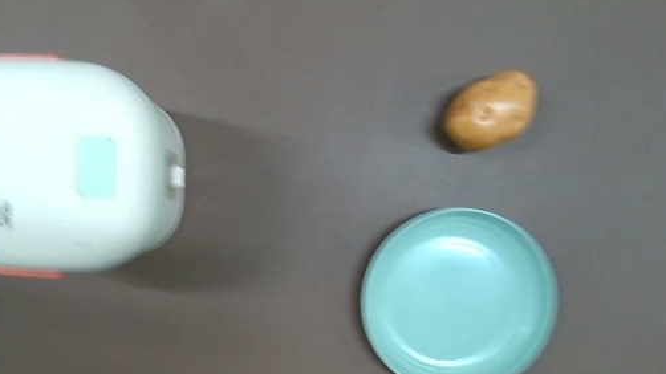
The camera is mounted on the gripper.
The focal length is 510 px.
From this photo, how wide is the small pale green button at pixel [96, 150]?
2.7 cm
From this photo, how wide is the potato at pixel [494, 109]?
6.4 cm
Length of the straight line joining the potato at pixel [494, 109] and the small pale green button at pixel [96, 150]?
36.8 cm
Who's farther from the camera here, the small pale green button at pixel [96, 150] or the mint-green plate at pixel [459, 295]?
the mint-green plate
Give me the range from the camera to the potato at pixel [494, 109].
48.9 cm
